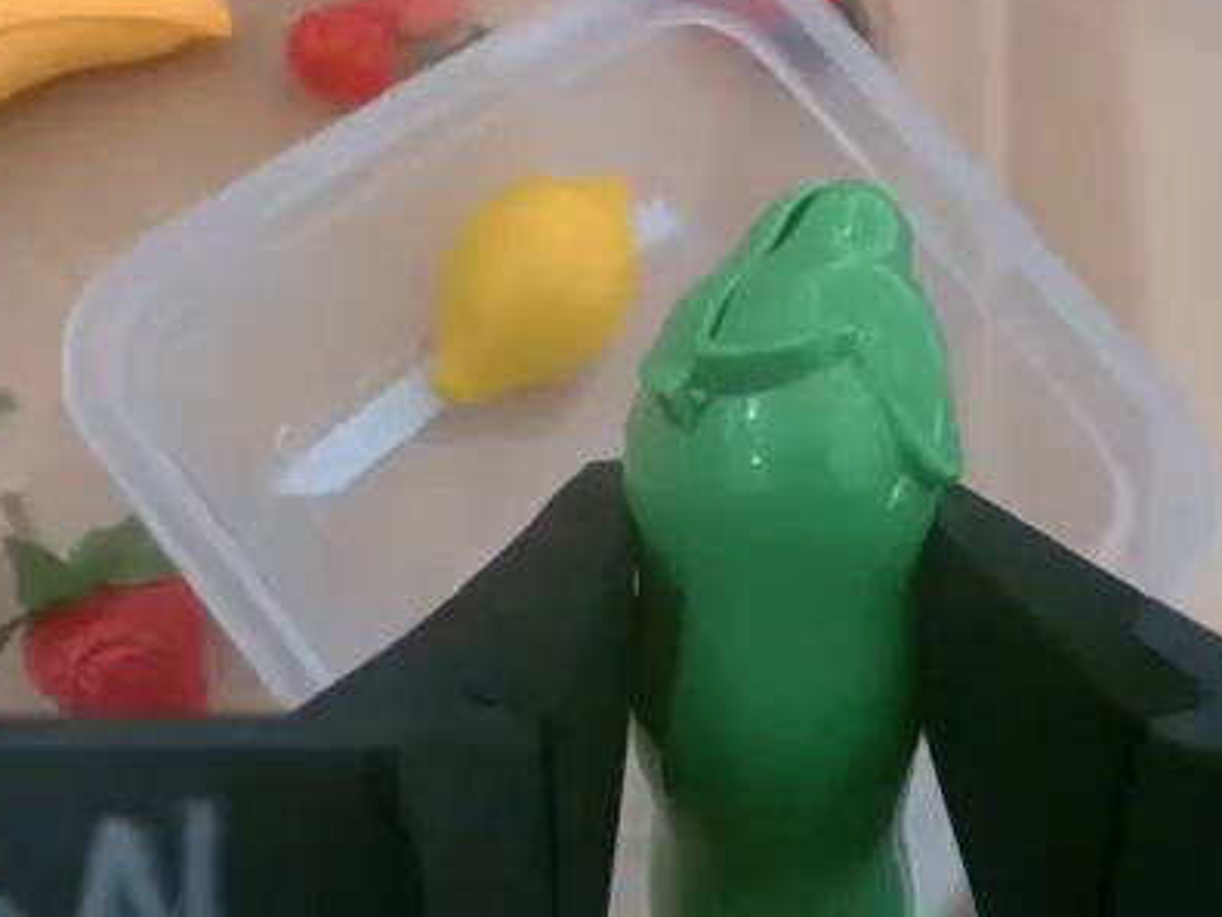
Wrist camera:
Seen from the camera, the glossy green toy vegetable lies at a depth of 3.4 in.
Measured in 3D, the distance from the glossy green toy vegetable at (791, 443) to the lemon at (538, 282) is 5.4 in.
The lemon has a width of 1.7 in.
